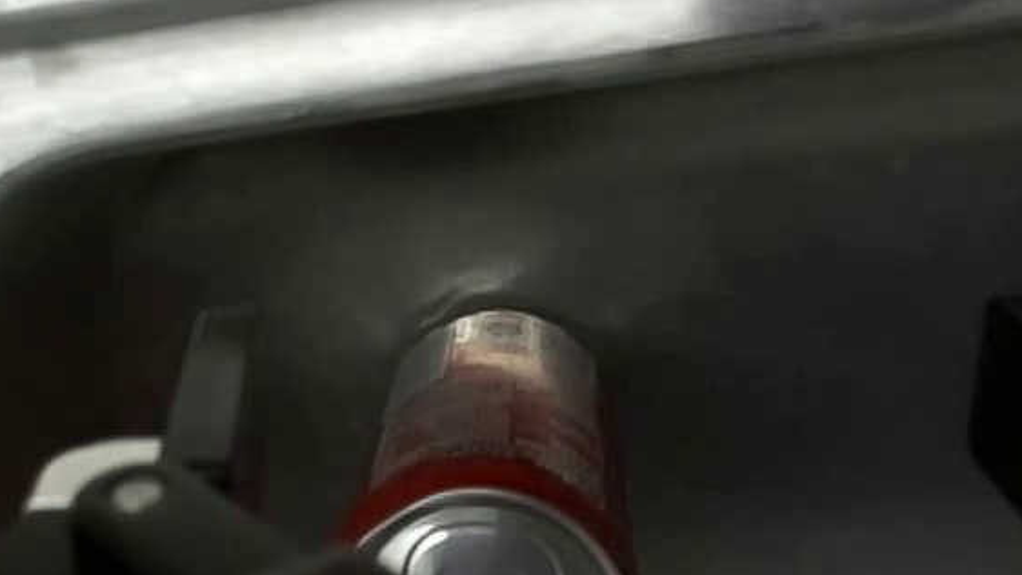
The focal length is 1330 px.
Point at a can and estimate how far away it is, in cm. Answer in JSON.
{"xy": [490, 506], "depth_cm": 23.1}
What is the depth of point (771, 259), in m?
0.317
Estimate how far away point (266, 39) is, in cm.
19.5
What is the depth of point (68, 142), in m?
0.204
